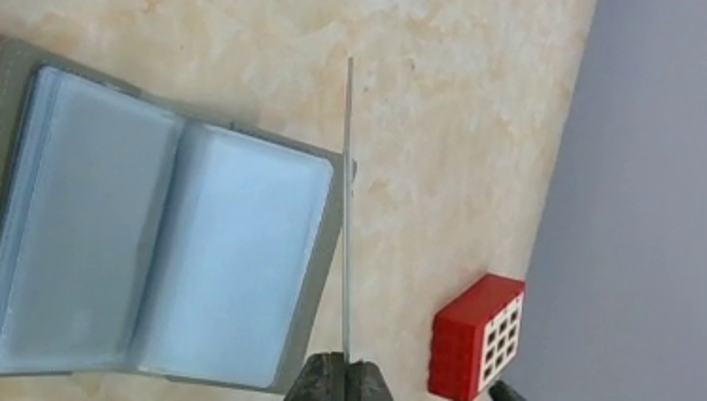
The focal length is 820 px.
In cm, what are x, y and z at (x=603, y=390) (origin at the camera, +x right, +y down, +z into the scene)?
(23.0, 17.5, 74.1)

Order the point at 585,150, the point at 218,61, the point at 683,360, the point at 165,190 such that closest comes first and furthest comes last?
1. the point at 165,190
2. the point at 218,61
3. the point at 683,360
4. the point at 585,150

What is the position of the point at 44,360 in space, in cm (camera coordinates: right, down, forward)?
(-10.3, 5.3, 26.5)

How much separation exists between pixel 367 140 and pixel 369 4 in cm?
7.1

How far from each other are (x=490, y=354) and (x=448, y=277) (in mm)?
67

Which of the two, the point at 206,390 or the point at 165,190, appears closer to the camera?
the point at 165,190

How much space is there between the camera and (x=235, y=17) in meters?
0.333

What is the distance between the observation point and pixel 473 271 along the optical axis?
0.622 meters

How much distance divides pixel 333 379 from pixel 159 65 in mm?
202

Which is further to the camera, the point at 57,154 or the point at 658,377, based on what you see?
the point at 658,377

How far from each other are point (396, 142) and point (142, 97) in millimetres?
202

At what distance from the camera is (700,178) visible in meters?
0.735

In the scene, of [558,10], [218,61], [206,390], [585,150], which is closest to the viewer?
[218,61]

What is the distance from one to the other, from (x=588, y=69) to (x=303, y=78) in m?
0.490

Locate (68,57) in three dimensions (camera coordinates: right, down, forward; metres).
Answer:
(-0.092, -0.045, 0.265)

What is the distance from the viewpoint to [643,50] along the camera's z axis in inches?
30.62

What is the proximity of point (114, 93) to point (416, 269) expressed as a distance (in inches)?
11.68

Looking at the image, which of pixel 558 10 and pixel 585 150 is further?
pixel 585 150

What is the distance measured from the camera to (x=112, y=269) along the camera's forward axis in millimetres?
283

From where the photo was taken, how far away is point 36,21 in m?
0.253

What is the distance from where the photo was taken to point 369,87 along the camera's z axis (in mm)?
433

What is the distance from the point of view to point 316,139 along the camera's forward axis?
39.8 centimetres

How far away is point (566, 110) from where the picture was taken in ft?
2.424
